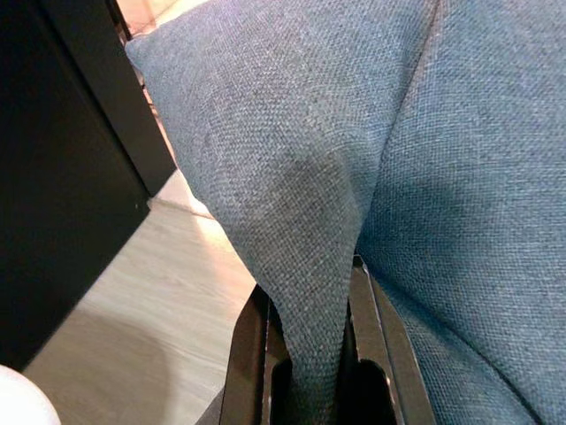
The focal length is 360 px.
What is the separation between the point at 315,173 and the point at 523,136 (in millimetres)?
56

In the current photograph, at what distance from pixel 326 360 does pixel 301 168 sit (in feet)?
0.120

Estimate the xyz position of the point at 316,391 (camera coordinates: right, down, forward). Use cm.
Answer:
(0.5, 3.3, 6.6)

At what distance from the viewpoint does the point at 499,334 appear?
0.293 feet

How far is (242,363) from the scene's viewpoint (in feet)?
0.203

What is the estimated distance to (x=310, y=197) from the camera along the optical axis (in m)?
0.070

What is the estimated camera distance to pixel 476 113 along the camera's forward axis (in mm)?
90

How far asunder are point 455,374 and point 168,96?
0.355 feet

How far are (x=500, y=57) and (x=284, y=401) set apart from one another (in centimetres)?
9.8

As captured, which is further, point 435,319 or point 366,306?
point 435,319

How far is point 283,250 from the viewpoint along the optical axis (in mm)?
68

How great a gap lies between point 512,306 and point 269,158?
71 mm

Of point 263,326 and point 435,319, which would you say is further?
point 435,319

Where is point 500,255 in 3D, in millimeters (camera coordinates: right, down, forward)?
(54, 11, 90)

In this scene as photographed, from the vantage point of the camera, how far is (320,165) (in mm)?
73

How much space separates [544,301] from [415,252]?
0.033 m

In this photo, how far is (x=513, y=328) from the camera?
0.292 feet

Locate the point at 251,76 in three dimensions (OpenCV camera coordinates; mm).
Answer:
(-8, -32, 84)

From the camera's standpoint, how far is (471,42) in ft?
0.309

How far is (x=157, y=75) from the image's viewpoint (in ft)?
0.375
